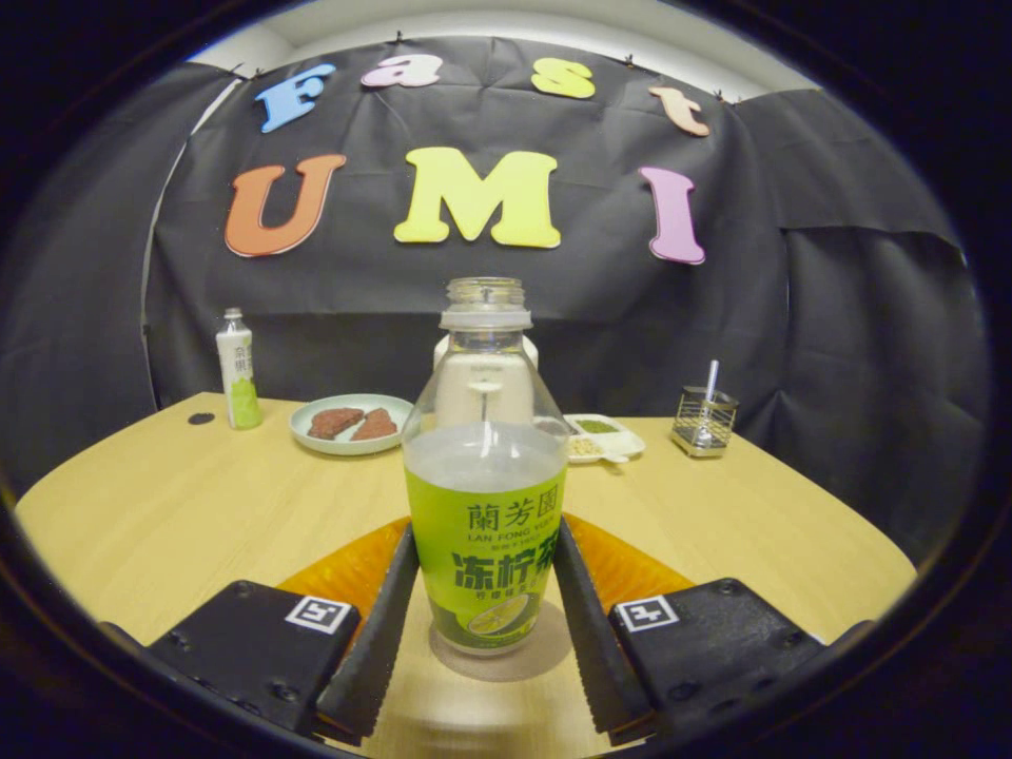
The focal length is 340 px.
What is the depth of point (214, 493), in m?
0.274
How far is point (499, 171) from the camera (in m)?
0.591
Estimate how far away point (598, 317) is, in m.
0.667
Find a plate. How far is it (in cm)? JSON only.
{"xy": [366, 402], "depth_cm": 60.5}
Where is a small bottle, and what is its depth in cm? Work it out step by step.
Pixel: (487, 430)
Edges: (406, 465), (566, 465)
Span in the image = 566 − 406 = 160 px
True span ≈ 5.4 cm
Distance from the camera = focal length × true span / span in the image = 340 × 5.4 / 160 = 11.5 cm
